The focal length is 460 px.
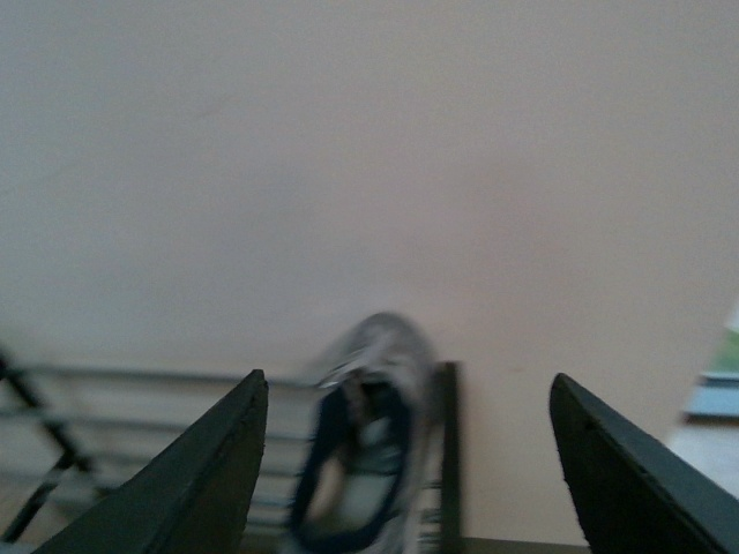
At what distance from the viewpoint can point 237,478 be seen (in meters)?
0.083

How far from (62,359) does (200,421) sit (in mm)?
505

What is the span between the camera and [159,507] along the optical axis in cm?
6.2

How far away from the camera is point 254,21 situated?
28.7 centimetres

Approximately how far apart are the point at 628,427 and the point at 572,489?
0.72 inches

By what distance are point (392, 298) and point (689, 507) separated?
33.2 cm

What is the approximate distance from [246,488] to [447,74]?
27.8 cm

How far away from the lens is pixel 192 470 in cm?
6.9

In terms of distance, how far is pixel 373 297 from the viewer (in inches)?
15.52

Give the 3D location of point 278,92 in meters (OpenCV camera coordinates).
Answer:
(-0.061, -0.128, 0.309)

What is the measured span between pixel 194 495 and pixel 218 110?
305 millimetres

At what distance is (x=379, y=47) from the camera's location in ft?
0.944

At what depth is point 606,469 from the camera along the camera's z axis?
0.253 feet

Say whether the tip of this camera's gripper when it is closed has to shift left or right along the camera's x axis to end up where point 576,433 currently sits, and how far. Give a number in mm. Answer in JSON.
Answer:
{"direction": "right", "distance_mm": 31}

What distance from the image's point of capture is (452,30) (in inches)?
10.97

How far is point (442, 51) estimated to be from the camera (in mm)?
286

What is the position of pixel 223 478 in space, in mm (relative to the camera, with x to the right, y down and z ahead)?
(-25, 33, 77)

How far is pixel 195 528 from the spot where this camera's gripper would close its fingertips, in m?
0.049

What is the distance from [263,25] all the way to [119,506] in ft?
0.978

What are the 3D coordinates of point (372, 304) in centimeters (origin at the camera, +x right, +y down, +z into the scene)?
(0.2, 1.9, 39.8)
